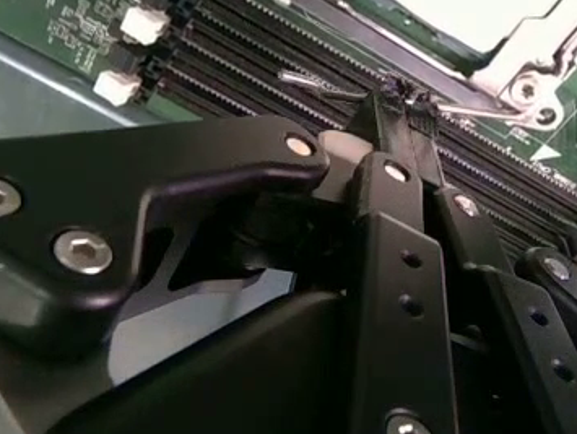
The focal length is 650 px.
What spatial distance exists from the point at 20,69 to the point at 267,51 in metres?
0.07

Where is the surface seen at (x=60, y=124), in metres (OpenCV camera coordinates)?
(-0.062, -0.026, 0.180)

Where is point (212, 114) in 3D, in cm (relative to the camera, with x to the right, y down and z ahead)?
(-2.2, -3.0, 18.8)

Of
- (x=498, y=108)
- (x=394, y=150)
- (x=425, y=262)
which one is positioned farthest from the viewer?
(x=498, y=108)

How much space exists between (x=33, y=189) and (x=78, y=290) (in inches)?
0.64

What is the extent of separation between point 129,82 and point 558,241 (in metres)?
0.14

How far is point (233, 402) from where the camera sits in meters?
0.07

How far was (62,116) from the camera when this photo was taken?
0.18 metres

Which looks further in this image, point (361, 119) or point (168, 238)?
point (361, 119)

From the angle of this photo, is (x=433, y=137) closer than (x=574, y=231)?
Yes

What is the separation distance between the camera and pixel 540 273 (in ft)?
0.37

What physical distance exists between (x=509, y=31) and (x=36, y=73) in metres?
0.13

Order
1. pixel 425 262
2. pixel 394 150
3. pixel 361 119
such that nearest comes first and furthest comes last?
pixel 425 262 → pixel 394 150 → pixel 361 119

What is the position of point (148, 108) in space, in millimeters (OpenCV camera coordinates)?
(-40, -32, 190)

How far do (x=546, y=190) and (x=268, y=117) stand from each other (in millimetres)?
108

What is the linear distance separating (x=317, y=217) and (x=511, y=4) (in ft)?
0.27

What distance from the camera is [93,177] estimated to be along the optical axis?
0.09m

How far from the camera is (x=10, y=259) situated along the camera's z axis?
0.07 m

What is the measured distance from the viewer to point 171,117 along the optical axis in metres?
0.19

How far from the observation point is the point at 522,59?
0.16 meters

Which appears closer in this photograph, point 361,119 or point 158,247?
point 158,247

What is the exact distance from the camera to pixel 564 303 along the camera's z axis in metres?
0.11

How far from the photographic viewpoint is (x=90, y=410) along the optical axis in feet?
0.21
